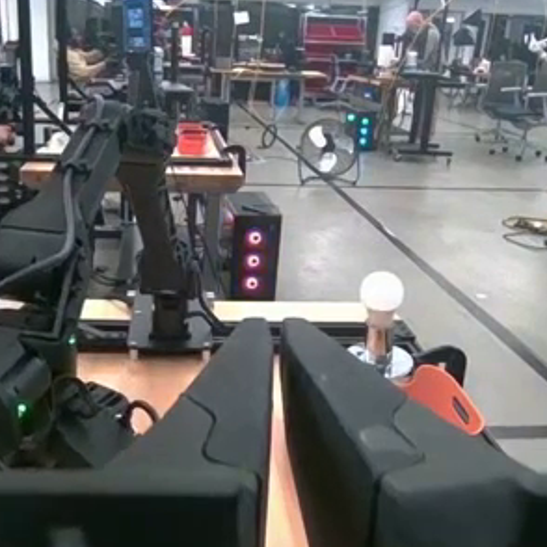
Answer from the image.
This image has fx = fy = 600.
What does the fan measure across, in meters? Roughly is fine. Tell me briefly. Just about 0.6 m.
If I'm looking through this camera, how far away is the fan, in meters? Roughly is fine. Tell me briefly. 5.5 m.
